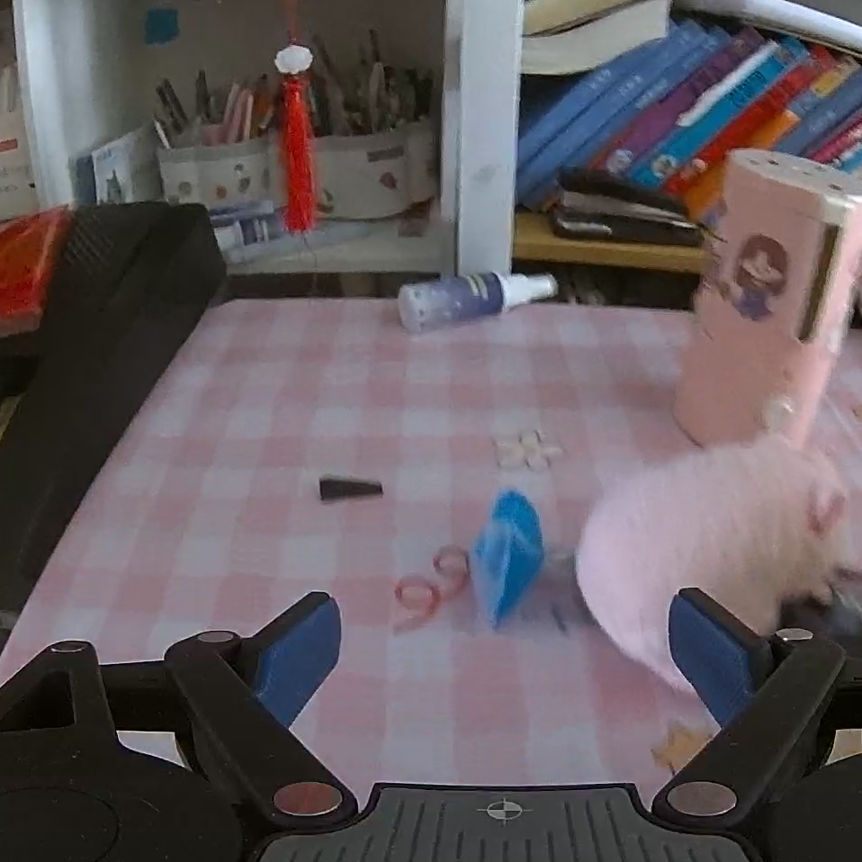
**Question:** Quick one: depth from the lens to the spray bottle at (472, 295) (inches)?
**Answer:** Depth: 18.0 in.

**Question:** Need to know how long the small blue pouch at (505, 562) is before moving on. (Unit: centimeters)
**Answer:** Best guess, 4.9 cm.

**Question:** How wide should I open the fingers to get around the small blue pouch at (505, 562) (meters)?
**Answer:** 0.029 m

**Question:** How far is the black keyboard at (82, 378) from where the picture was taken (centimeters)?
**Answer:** 33.7 cm or so.

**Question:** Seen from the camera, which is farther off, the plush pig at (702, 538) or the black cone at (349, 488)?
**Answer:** The more distant is the black cone.

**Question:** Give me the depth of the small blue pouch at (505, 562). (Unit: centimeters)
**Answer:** Depth: 26.2 cm.

